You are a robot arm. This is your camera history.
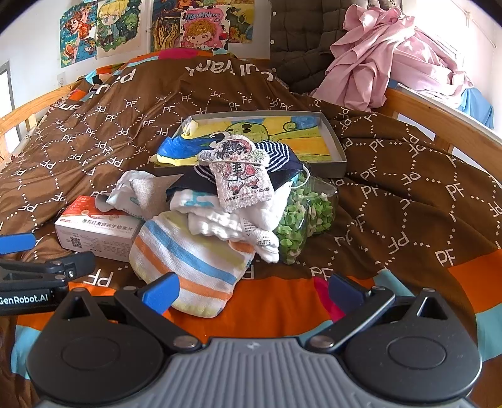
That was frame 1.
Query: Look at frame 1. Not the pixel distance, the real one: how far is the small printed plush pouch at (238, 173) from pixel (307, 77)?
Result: 693 millimetres
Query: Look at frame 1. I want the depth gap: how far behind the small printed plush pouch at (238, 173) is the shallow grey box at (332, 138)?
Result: 225 millimetres
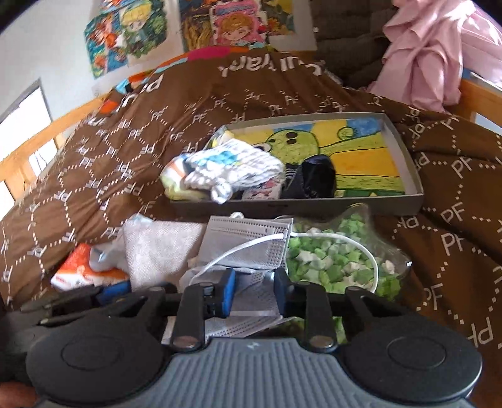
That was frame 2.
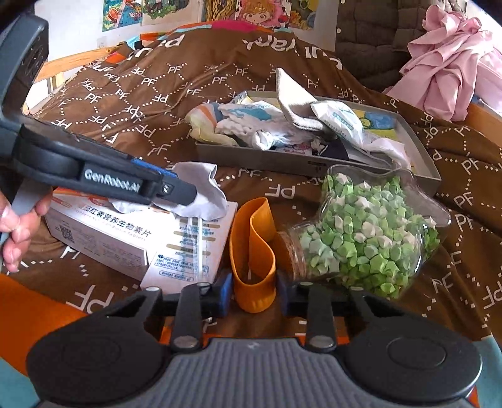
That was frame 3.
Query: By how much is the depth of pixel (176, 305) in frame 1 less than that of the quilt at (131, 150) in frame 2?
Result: 273 millimetres
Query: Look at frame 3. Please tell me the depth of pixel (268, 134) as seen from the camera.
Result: 271 millimetres
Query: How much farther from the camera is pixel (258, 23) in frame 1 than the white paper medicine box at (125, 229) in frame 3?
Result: 727 millimetres
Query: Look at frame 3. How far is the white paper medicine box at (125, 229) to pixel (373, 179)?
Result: 234 millimetres
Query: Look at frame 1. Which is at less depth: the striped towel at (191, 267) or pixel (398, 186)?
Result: the striped towel at (191, 267)
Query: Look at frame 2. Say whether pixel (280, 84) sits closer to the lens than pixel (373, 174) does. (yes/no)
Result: no
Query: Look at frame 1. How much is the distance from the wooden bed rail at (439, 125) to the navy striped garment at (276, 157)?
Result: 388 millimetres
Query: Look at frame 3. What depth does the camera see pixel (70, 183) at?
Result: 79 millimetres
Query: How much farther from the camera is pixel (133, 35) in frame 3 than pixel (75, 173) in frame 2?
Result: 371 millimetres
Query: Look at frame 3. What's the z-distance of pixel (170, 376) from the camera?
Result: 42 millimetres
